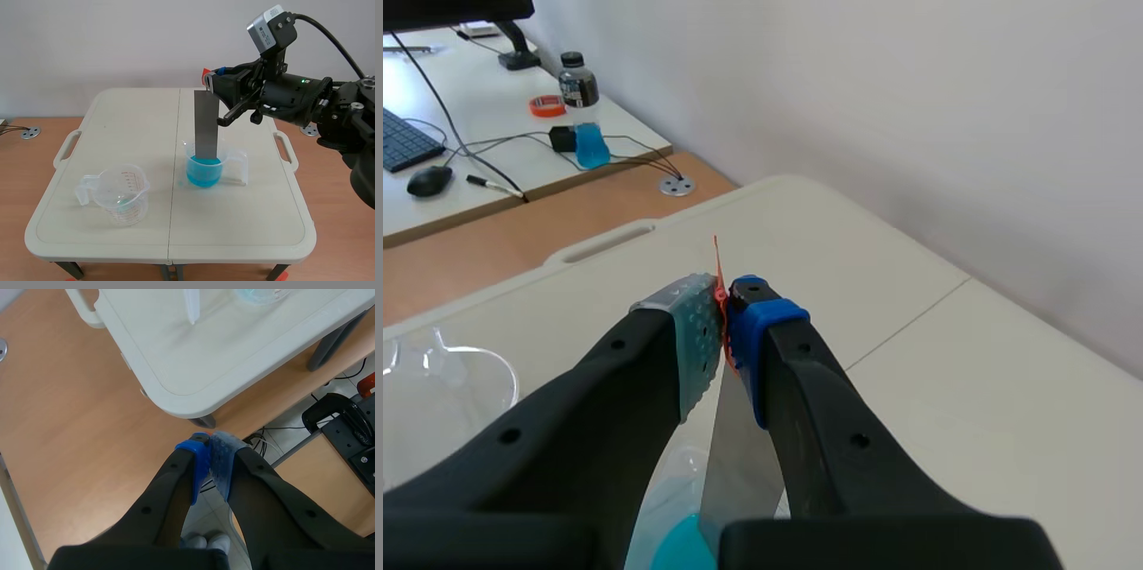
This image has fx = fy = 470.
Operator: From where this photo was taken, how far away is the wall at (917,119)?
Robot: ~60.4 cm
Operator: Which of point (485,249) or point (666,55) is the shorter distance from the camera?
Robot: point (485,249)
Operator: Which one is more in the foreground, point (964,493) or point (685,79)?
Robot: point (964,493)
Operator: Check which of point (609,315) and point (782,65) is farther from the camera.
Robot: point (782,65)
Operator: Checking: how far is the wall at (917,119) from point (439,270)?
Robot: ~77.8 cm
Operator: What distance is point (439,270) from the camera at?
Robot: ~75.7 cm
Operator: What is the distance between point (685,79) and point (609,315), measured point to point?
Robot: ~71.0 cm
